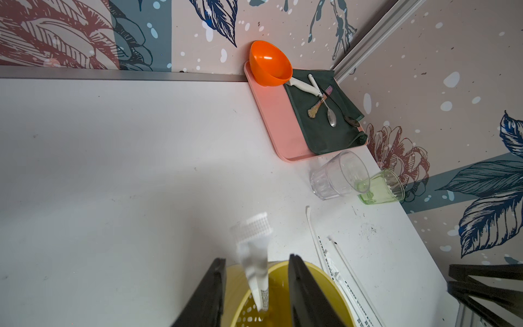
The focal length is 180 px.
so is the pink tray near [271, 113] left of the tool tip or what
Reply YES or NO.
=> NO.
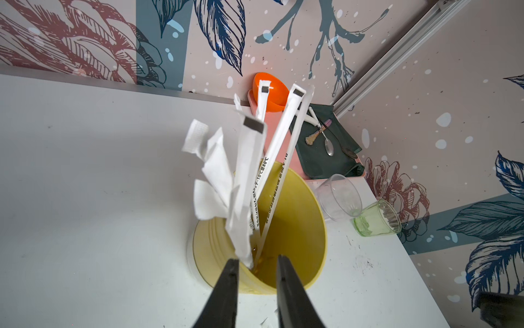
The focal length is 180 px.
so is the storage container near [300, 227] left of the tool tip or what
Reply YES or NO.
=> NO.
